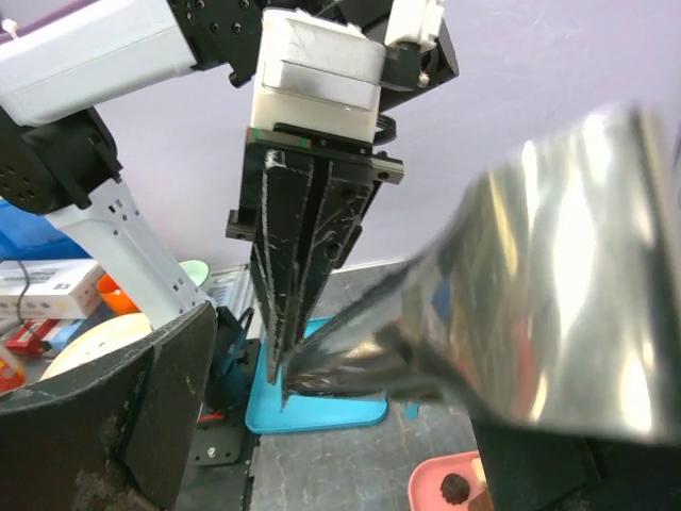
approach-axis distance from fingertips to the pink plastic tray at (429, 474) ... 29 mm.
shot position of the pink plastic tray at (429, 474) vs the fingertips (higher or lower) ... Lower.
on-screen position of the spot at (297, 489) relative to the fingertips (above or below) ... Below.
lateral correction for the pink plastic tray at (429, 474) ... Right.
